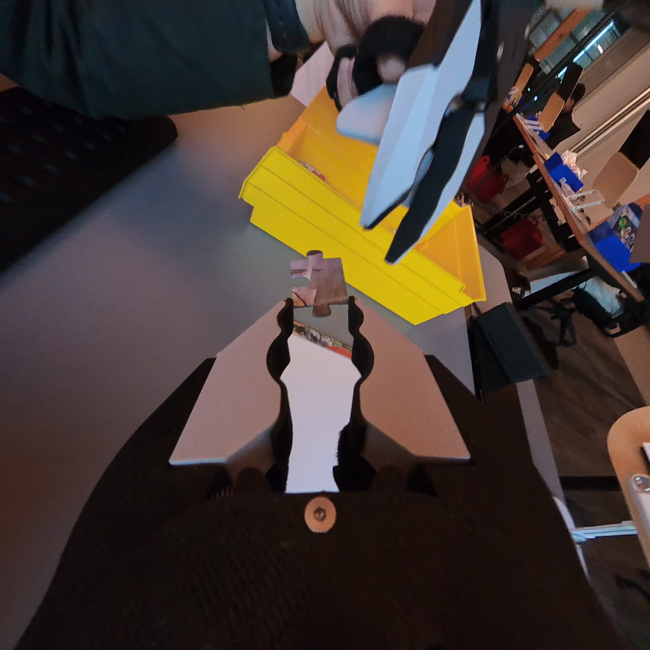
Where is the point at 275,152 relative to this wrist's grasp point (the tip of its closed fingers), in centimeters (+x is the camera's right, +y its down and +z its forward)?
(-4.3, -14.1, 9.0)

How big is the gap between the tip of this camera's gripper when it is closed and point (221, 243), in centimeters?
18.9

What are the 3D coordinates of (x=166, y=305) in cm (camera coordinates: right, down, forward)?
(-13.5, -1.6, 23.2)

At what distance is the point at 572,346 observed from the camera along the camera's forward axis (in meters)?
2.87

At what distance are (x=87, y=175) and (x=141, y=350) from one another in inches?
6.20

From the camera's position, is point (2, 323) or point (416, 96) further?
point (2, 323)

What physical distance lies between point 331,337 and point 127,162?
262mm

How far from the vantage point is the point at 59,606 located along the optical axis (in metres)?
0.04

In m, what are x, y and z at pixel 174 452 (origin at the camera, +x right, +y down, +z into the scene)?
(-0.036, 0.030, 0.065)

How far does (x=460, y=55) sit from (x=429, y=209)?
0.06 metres

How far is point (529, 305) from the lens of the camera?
7.058 ft

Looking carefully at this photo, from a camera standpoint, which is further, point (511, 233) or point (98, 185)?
point (511, 233)

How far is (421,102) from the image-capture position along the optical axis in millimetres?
114

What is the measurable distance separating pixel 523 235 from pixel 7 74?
3.71m

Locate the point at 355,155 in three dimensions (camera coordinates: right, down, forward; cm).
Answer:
(4.7, -25.8, 41.5)

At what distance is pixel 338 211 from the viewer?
27.5 cm

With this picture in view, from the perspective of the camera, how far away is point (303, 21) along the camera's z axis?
19.0 cm

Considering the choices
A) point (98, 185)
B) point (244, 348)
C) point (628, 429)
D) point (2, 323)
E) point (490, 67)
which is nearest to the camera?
point (244, 348)

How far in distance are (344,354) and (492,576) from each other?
0.27m

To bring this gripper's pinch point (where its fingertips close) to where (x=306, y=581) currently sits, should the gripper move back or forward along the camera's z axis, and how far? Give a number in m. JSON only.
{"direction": "back", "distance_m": 0.111}

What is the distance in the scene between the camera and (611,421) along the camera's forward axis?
252.1 cm

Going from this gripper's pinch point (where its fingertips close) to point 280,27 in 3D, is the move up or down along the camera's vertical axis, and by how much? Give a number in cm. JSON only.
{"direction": "up", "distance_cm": 19.6}

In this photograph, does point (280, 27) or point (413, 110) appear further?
point (280, 27)

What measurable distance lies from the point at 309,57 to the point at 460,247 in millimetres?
751

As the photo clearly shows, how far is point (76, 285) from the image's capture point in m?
0.20

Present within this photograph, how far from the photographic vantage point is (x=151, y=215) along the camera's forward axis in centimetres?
26.2

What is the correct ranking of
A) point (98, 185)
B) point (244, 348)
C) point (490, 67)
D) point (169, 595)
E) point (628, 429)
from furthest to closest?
point (628, 429)
point (98, 185)
point (490, 67)
point (244, 348)
point (169, 595)
